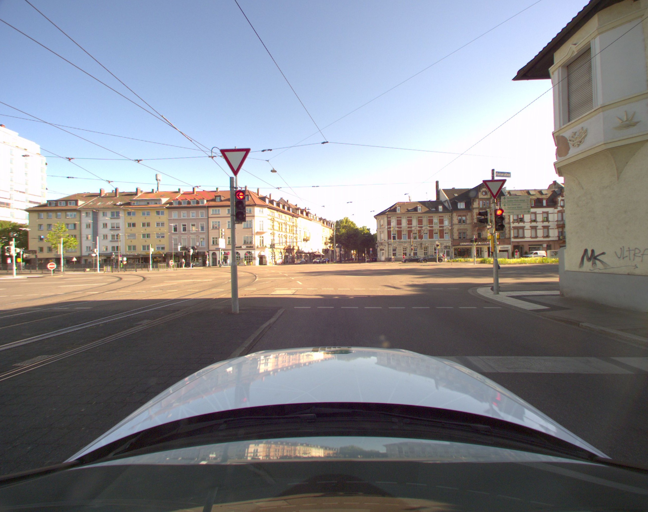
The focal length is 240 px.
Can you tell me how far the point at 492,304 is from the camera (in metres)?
7.34

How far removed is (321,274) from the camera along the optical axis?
18267mm

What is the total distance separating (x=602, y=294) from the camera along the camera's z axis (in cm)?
649

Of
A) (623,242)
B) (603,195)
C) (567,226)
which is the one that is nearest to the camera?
(623,242)

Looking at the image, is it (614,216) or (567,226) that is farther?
(567,226)

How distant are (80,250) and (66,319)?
75244mm

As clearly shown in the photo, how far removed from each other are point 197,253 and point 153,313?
57.5 m

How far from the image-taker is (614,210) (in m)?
6.23

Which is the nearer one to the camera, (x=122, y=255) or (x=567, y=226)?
(x=567, y=226)

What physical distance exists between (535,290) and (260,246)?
5466cm

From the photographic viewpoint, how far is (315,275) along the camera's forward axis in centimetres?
1755

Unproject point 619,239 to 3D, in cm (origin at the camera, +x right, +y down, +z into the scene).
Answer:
(736, -37, 613)

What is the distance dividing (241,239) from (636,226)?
5950 cm

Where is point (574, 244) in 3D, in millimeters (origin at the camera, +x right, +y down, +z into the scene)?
(7383, -310, 7278)

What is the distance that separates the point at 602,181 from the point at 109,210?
80176 millimetres

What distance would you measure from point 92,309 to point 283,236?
61.5 m

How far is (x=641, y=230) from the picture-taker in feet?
18.7

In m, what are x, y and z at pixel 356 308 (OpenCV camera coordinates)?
(0.80, 1.52, 6.97)

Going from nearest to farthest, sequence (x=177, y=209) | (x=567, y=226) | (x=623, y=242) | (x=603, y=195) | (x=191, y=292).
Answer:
1. (x=623, y=242)
2. (x=603, y=195)
3. (x=567, y=226)
4. (x=191, y=292)
5. (x=177, y=209)

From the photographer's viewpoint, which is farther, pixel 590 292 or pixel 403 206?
pixel 403 206

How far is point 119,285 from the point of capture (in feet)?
45.1

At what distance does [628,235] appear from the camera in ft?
19.6

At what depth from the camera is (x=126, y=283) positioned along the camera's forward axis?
14980 millimetres
